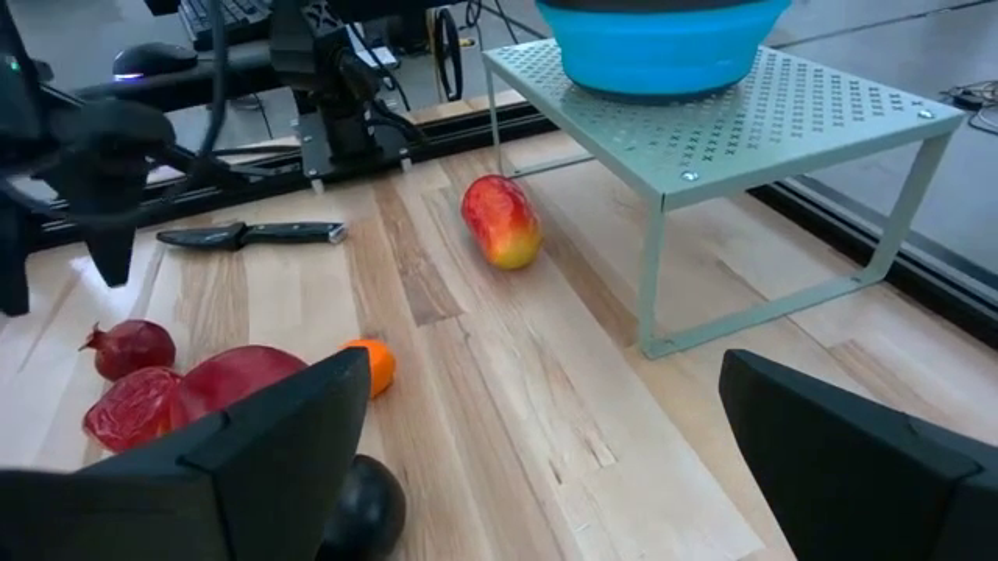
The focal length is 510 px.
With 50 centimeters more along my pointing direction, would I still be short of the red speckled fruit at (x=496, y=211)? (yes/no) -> no
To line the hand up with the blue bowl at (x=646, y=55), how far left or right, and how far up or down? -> 8.1 centimeters to the right; 7.9 centimeters up
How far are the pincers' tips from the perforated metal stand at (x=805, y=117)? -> 31.4 centimeters
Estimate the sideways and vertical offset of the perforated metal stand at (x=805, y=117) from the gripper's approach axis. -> 18.7 centimeters to the right; 4.2 centimeters up
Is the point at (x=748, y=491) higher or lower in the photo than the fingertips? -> lower
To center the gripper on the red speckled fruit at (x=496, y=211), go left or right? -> left
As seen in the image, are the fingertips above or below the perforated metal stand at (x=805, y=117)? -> below
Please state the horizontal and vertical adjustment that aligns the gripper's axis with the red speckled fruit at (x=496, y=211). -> 1.5 centimeters to the left; 3.8 centimeters down
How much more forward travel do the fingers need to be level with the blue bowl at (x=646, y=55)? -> 25.5 centimeters
